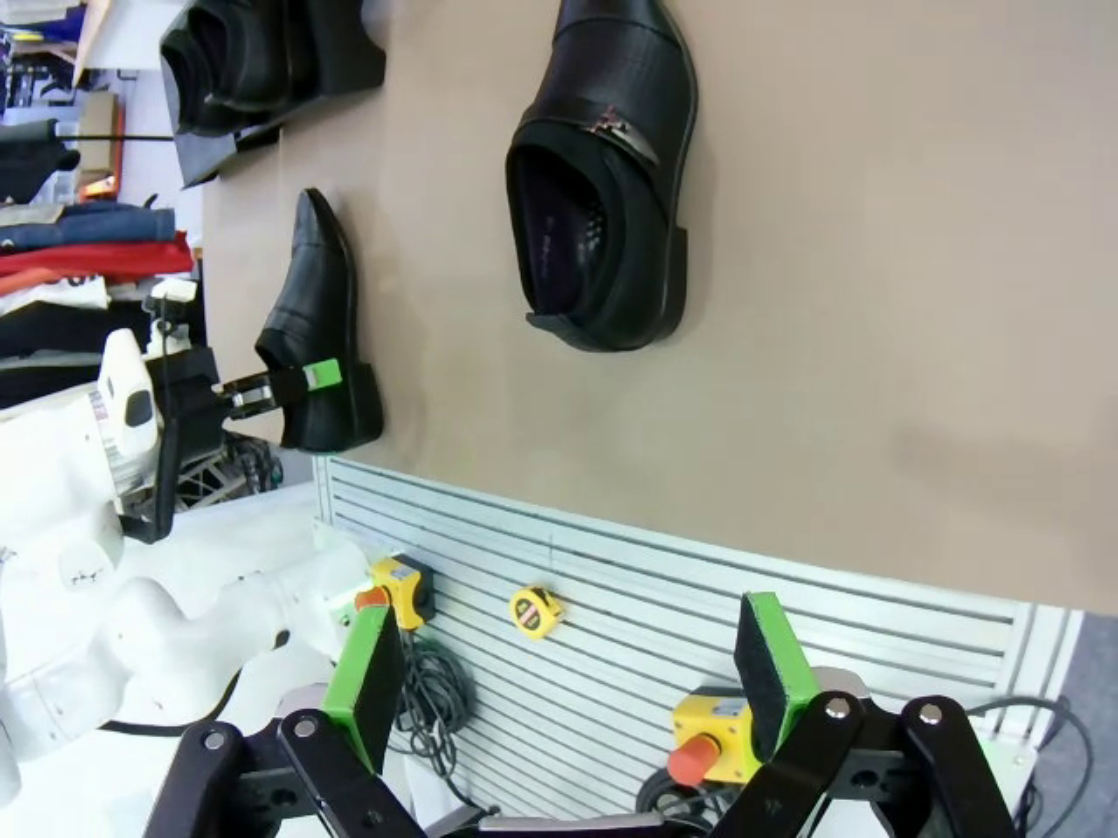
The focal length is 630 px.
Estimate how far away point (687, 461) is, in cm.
40.9
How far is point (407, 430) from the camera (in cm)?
59.6
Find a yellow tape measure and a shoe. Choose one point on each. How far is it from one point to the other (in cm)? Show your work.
Yellow tape measure: at (533, 610), depth: about 70.2 cm
Shoe: at (596, 157), depth: about 31.4 cm
Difference in the image plane: about 35.2 cm
Depth difference = 70.2 - 31.4 = 38.8 cm
Distance = sqrt(difference in the image plane^2 + depth difference^2) = sqrt(35.2^2 + 38.8^2) = 52.4 cm
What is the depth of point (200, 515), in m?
1.817
